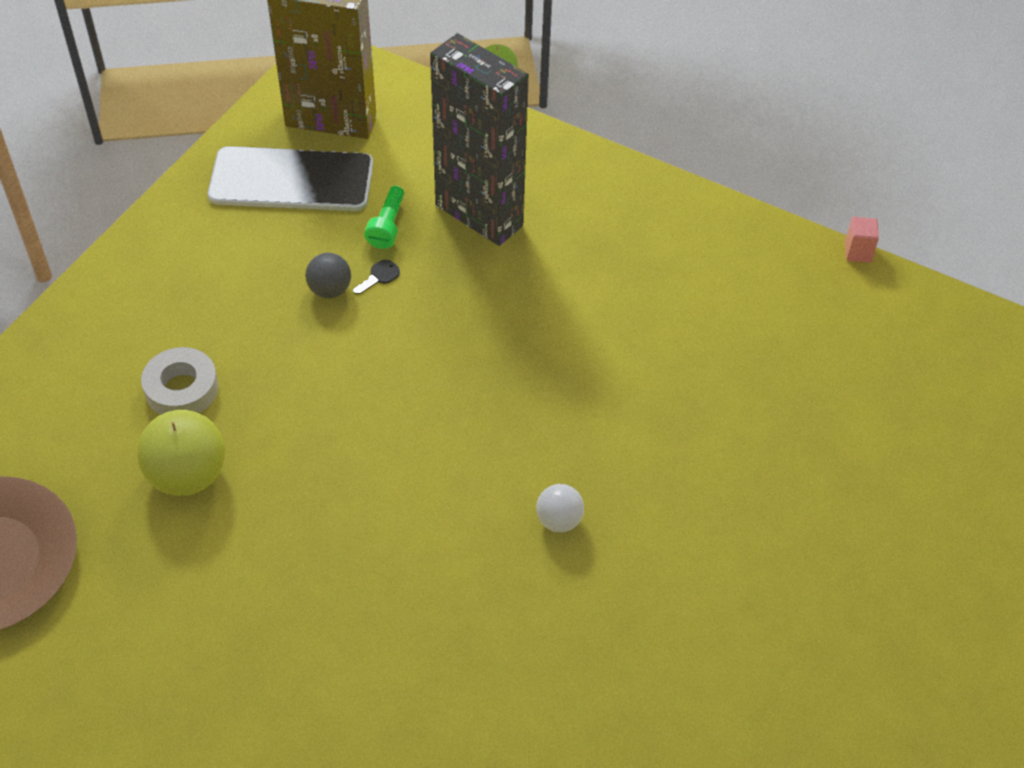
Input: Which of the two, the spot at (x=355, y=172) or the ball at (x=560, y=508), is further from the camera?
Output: the spot at (x=355, y=172)
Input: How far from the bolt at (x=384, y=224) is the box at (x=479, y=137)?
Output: around 0.13 m
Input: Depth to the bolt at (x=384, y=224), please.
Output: around 1.39 m
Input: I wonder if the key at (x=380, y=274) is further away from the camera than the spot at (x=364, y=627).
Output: yep
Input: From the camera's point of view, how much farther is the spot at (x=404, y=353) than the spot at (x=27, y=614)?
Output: around 0.18 m
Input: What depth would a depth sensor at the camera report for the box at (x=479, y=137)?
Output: around 1.33 m
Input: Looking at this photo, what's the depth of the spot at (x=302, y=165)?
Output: around 1.47 m
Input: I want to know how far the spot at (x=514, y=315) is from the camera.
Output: around 1.37 m
